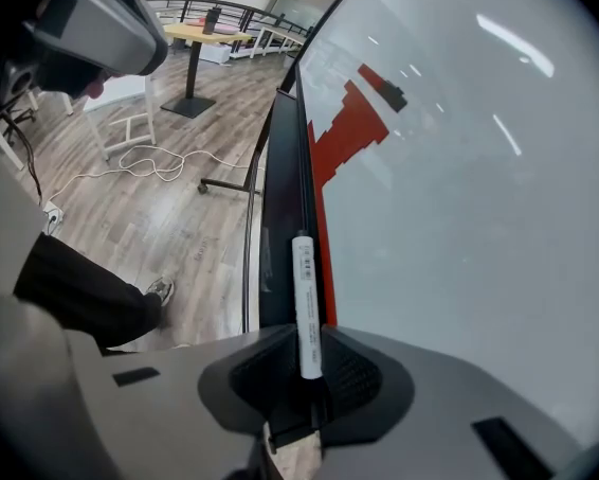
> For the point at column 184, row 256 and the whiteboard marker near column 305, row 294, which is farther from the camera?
From the camera's viewpoint, the farther of the point at column 184, row 256 and the whiteboard marker near column 305, row 294 is the point at column 184, row 256.
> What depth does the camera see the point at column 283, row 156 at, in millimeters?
Relative to the camera, the point at column 283, row 156 sits at a depth of 170 millimeters.
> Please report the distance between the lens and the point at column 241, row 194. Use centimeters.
From the lens, the point at column 241, row 194 is about 109.7 centimeters away.
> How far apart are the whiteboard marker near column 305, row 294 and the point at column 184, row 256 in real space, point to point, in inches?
Measured in 3D, the distance from the whiteboard marker near column 305, row 294 to the point at column 184, row 256 is 37.4 inches.
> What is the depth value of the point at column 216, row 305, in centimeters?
The camera is separated from the point at column 216, row 305 by 80.0 centimeters.
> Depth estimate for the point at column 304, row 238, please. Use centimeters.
From where the picture was taken, the point at column 304, row 238 is about 13.2 centimeters away.
